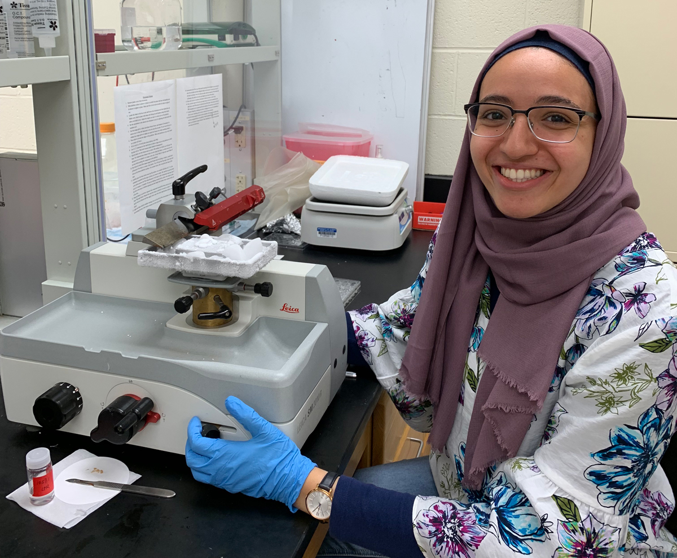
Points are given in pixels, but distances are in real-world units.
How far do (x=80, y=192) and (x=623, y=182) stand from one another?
1.03 m

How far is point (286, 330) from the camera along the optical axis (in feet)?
3.75

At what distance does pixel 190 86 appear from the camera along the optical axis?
1.78 meters

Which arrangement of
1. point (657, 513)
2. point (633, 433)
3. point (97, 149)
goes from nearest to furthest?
point (633, 433) < point (657, 513) < point (97, 149)

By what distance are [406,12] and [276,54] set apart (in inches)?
20.4

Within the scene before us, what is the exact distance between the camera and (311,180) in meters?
2.09

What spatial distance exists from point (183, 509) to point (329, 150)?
1756 mm

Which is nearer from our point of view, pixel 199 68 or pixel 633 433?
pixel 633 433

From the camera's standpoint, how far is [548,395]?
3.22 feet

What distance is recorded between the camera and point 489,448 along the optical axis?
1016 mm

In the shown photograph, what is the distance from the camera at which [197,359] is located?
1.03 meters

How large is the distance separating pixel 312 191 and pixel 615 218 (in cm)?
122

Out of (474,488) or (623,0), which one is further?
(623,0)

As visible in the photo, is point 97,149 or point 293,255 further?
point 293,255

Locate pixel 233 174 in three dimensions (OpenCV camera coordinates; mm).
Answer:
(-391, -391, 2297)

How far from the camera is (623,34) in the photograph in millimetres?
1858

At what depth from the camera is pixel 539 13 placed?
225 centimetres

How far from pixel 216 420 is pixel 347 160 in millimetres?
1505

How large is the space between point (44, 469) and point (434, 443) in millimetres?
679

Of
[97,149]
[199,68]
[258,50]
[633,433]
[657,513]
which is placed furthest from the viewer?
[258,50]

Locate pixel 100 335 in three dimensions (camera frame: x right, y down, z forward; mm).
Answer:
(-429, 102, 1109)

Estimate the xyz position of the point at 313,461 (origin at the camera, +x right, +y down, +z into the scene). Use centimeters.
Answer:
(-4, 30, 102)

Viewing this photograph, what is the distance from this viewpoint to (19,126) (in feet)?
8.66
